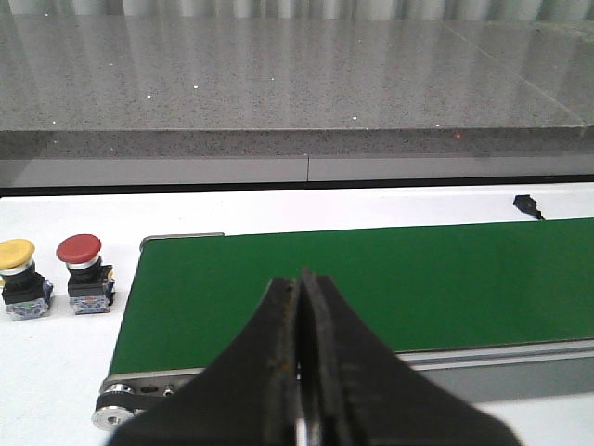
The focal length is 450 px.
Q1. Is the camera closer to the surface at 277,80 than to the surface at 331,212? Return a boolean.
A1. false

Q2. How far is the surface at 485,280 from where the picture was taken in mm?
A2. 404 mm

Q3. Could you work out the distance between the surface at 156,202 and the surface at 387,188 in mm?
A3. 324 mm

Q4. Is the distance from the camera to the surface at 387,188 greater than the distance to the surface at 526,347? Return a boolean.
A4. true

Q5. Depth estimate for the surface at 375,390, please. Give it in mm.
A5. 64 mm

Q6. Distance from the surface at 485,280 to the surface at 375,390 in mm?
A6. 376 mm

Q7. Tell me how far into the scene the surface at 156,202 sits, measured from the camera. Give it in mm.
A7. 617 mm

